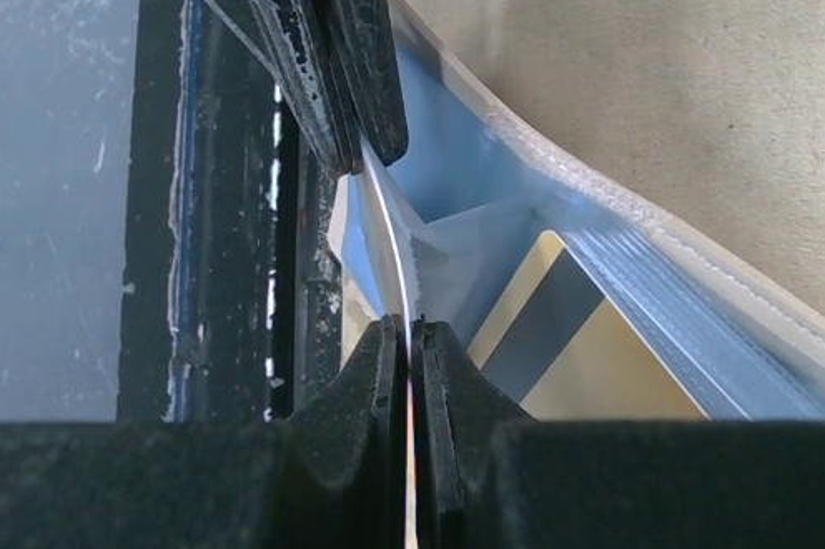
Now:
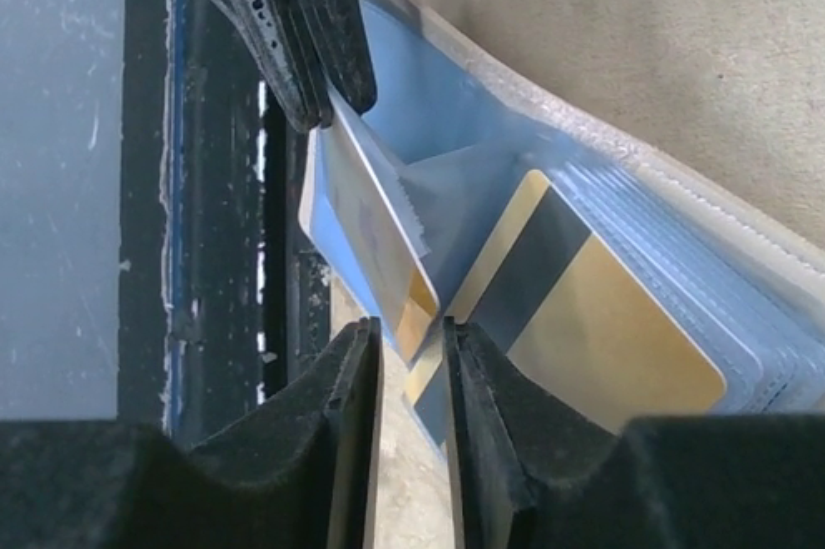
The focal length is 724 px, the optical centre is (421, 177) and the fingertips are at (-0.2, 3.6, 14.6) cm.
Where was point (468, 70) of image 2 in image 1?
[488, 124]
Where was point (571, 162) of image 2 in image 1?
[586, 226]
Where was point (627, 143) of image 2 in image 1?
[643, 208]
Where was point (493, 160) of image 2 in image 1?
[510, 216]
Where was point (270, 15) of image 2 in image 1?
[312, 70]
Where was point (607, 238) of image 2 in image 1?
[620, 304]
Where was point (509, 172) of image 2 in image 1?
[526, 228]
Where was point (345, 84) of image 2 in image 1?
[379, 135]
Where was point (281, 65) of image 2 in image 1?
[320, 117]
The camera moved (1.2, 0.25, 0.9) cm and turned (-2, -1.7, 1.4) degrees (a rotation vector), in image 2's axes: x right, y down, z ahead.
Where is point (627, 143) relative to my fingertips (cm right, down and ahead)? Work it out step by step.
In image 1: (643, 208)
Lens distortion: small
Without the rotation = (643, 208) rotated by (2, 1.7, -1.4) degrees = (667, 177)
Disparity in x = 667 - 627 = 40 px
Pixels from centre = 667 - 421 = 246 px
Depth = (focal length * move right - pixels from centre * move ahead) / disparity = (724 * 1.2 - 246 * 0.9) / 40 = (868.8 - 221.4) / 40 = 647.4 / 40 = 16.2 cm
Right of the camera = (x - centre x) * depth / focal length = (627 - 421) * 16.2 / 724 = 4.6 cm
Down from the camera = (y - centre y) * depth / focal length = (143 - 177) * 16.2 / 724 = -0.8 cm
From the fingertips = (right, down, depth) - fingertips = (4.6, -0.8, 16.2) - (-0.2, 3.6, 14.6) = (4.8, -4.4, 1.6) cm
Is that point where the fingertips would close? no
